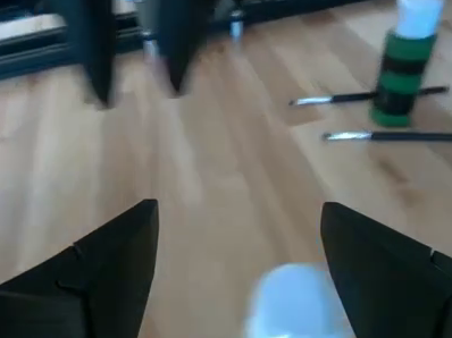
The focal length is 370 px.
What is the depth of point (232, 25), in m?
0.444
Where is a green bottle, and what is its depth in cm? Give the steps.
Position in the image: (406, 61)
Opposite edges: (383, 51), (426, 64)
Apparent size = sqrt((426 - 383)**2 + (64 - 51)**2) = 45 px
Real size ~ 3.1 cm
Depth = focal length * real size / apparent size = 370 * 3.1 / 45 = 25.5 cm
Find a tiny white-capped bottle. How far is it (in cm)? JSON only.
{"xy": [292, 311], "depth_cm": 11.0}
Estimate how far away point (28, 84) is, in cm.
42.6
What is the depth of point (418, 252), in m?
0.072
